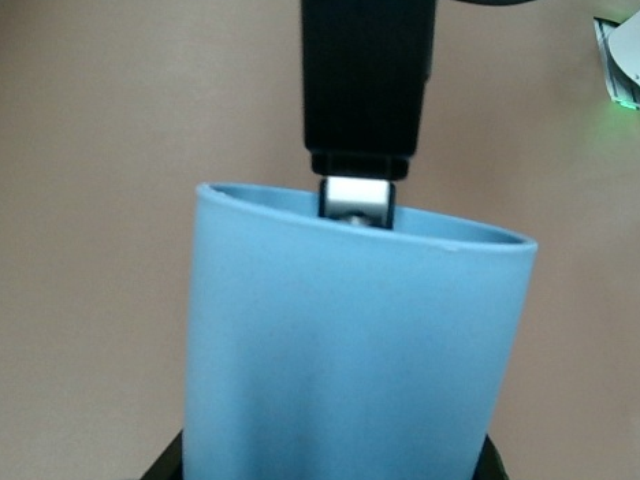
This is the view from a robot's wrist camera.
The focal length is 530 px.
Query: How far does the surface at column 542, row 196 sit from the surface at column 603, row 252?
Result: 10.7 centimeters.
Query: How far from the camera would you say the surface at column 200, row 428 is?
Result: 10.5 centimeters.
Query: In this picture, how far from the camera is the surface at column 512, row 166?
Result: 68.7 centimeters.
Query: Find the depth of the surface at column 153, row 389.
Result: 48.0 centimeters.
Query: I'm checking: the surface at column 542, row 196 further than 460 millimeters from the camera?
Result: Yes.
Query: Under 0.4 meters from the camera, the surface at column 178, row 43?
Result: No.
